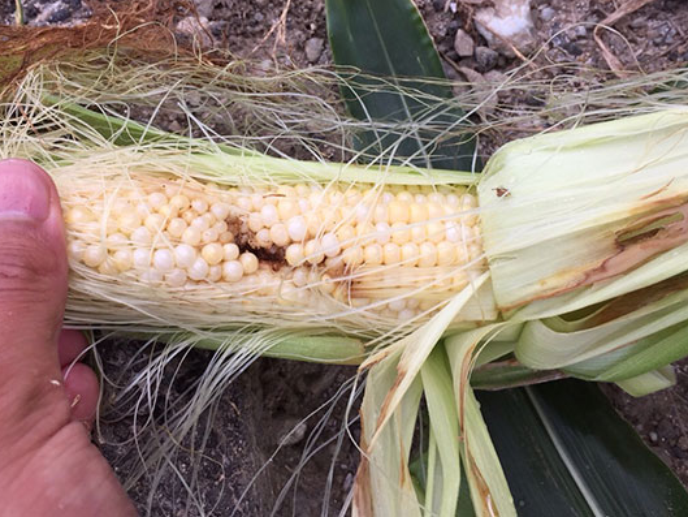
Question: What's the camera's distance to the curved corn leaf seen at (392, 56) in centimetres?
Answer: approx. 28.5 cm

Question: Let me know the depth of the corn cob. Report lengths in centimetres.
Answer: approx. 22.9 cm

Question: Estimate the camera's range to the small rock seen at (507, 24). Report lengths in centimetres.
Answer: approx. 32.4 cm

